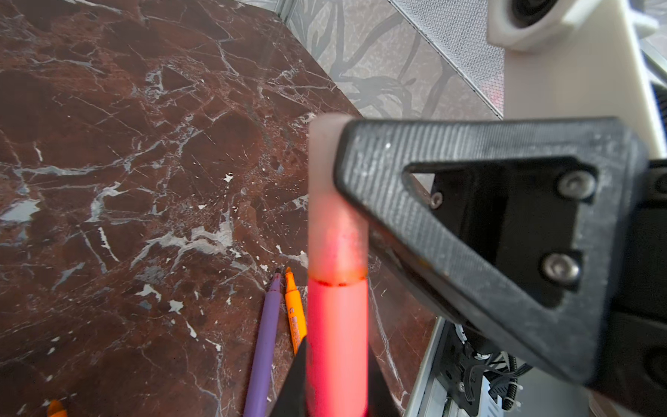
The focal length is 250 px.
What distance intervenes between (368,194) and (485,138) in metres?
0.033

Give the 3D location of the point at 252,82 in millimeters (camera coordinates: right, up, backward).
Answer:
(-138, 201, -431)

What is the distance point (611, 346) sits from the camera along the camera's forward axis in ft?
0.200

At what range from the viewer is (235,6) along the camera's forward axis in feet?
1.799

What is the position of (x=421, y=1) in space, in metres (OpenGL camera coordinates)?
(0.180, 0.396, -0.510)

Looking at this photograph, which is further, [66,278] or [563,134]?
[66,278]

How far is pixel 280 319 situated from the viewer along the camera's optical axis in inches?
9.65

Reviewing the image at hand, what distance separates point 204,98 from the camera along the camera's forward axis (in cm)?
34.9

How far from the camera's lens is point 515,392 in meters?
0.369

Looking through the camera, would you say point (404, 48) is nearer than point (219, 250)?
No

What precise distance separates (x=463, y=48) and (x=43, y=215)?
2.089 ft

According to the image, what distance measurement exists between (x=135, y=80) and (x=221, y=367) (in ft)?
1.041

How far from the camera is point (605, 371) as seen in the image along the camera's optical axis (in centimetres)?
6.1

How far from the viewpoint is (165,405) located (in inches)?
6.84

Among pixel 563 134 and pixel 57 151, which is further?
pixel 57 151

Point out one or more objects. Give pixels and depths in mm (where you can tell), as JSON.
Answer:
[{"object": "pink-red pen", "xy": [336, 333], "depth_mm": 56}, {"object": "pale pen cap", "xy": [334, 200]}]

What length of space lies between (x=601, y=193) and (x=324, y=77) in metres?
0.625

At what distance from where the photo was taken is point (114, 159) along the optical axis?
241 millimetres
